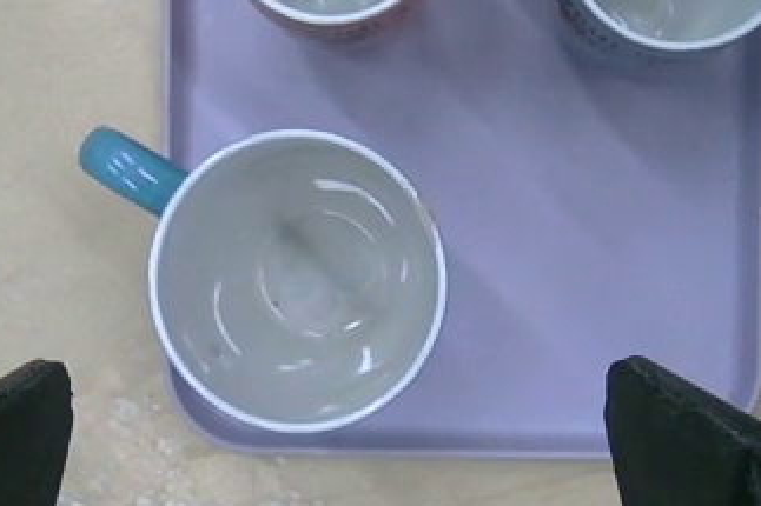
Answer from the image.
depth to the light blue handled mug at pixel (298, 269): 34.7 cm
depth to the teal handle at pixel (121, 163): 26.6 cm
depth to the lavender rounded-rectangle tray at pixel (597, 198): 34.8 cm
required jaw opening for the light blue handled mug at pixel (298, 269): 7.9 cm
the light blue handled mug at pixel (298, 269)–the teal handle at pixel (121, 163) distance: 9.8 cm
